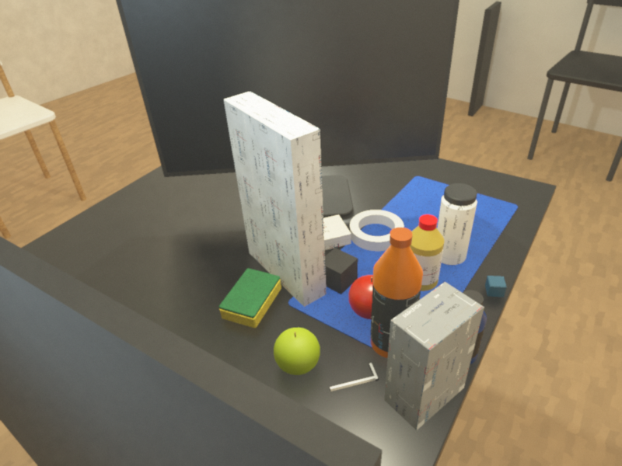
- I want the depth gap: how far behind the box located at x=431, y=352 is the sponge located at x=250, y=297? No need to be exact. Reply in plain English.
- It's 11 in deeper.
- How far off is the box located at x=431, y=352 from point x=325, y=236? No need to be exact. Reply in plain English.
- Approximately 17 in.
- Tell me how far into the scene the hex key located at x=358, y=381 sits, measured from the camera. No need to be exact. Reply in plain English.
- I'd say 28 in.
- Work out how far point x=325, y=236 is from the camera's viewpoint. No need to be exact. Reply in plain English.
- Approximately 37 in.
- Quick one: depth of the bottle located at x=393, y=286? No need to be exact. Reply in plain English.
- Maybe 25 in.
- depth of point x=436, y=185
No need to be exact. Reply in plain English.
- Its depth is about 45 in.
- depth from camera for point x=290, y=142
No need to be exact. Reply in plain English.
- I'd estimate 25 in.
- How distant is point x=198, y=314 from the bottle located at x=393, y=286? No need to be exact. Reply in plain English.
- About 15 in.
